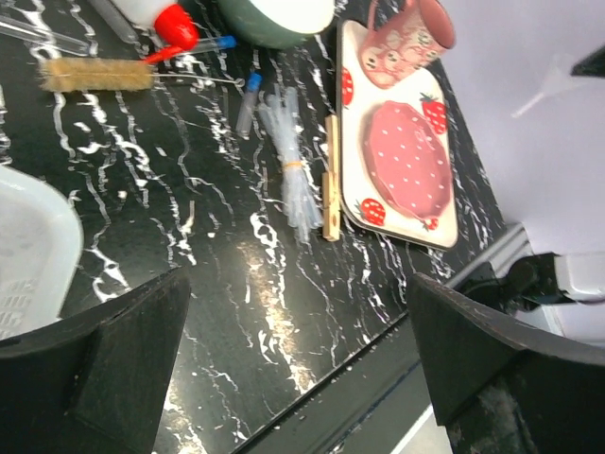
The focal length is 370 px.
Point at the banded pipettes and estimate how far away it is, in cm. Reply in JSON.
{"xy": [288, 170], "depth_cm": 42.6}
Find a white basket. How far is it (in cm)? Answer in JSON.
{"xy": [33, 246], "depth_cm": 22.1}
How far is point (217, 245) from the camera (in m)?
0.378
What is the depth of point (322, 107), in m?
0.517
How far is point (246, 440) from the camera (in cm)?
35.2
